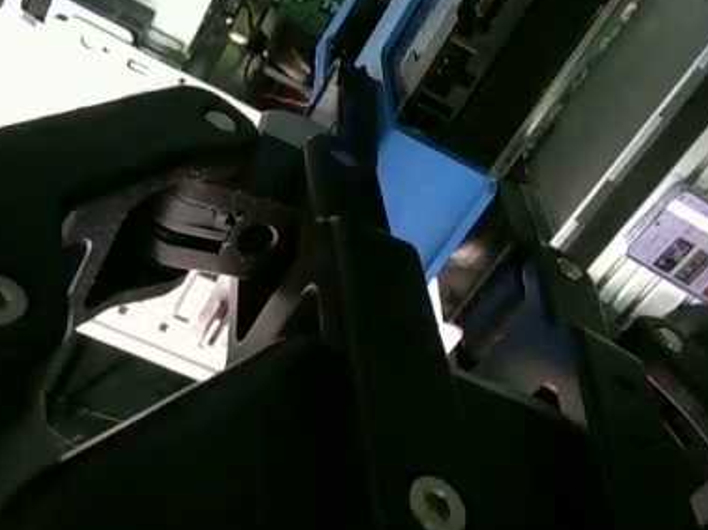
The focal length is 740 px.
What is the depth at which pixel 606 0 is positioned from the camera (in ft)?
0.418

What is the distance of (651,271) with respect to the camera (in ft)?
2.059

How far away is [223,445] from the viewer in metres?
0.072

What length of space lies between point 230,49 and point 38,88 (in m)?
0.196

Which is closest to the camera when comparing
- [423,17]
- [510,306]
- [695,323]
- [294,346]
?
[294,346]

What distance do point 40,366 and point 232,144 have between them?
46mm

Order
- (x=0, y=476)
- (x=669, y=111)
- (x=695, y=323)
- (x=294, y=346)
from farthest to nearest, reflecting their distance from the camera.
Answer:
(x=695, y=323) → (x=669, y=111) → (x=294, y=346) → (x=0, y=476)

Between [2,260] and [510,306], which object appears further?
[510,306]

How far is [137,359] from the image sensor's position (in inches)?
69.48

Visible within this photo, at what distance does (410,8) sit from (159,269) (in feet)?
0.263

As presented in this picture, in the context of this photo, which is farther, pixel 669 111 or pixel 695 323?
pixel 695 323

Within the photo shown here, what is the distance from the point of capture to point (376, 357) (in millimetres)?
80

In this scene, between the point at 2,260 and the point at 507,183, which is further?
the point at 507,183

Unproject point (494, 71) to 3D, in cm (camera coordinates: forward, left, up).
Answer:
(13.4, -2.6, 3.6)

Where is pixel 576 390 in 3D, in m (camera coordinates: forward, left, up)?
(0.097, -0.029, -0.016)

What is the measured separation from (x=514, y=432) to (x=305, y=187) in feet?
0.150

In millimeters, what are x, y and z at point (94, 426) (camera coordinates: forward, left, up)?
(1895, 644, -398)

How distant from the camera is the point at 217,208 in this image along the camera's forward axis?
0.341ft

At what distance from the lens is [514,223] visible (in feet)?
0.436

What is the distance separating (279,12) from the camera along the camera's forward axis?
50.4cm

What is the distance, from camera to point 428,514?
2.66 inches

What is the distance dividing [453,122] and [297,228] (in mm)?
46

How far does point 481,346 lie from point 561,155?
396mm
